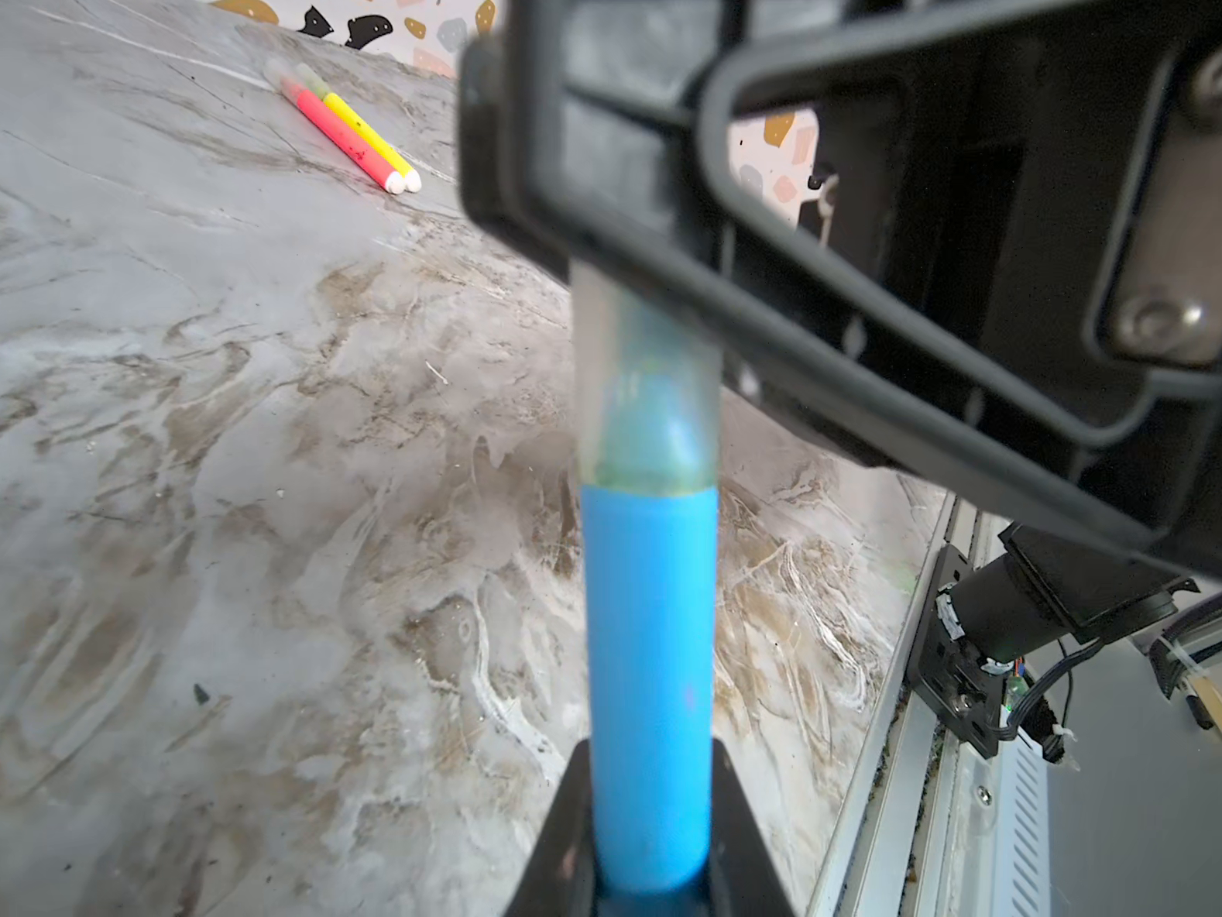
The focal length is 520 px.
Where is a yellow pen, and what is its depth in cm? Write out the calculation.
Pixel: (318, 86)
Edges: (298, 64), (420, 188)
Apparent size = √((420 − 298)² + (188 − 64)²) = 174 px
Physical size ≈ 13.5 cm
Depth = focal length × physical size / apparent size = 520 × 13.5 / 174 = 40.3 cm
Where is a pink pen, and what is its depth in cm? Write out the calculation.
Pixel: (276, 70)
Edges: (266, 61), (400, 191)
Apparent size = √((400 − 266)² + (191 − 61)²) = 187 px
Physical size ≈ 13.9 cm
Depth = focal length × physical size / apparent size = 520 × 13.9 / 187 = 38.7 cm
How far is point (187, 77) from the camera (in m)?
0.349
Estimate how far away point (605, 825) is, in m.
0.068
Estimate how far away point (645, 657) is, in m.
0.061
